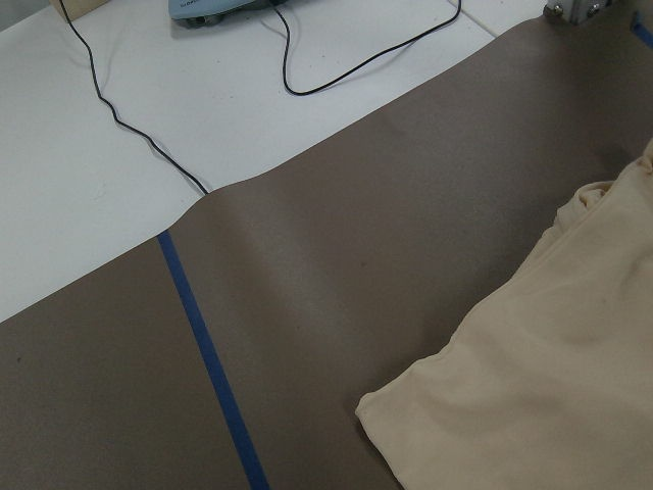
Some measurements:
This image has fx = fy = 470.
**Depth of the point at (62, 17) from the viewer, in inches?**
31.0 in.

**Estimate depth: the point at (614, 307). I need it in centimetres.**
26.5 cm.

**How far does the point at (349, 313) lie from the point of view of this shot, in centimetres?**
30.9 cm.

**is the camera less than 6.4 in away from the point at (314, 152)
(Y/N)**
N.

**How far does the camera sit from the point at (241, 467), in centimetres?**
27.9 cm.

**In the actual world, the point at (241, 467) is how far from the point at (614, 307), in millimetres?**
232 mm.

